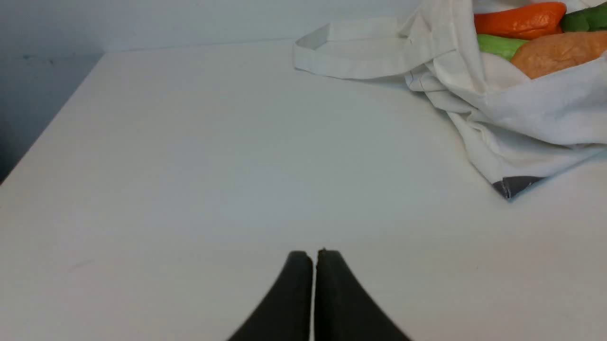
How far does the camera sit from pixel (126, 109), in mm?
450 mm
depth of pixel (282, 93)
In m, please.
0.452 m
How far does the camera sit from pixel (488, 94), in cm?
32.3 cm
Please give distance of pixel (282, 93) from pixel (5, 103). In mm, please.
431 mm
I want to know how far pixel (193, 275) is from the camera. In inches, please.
11.3 in
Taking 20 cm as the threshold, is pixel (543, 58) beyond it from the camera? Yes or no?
yes
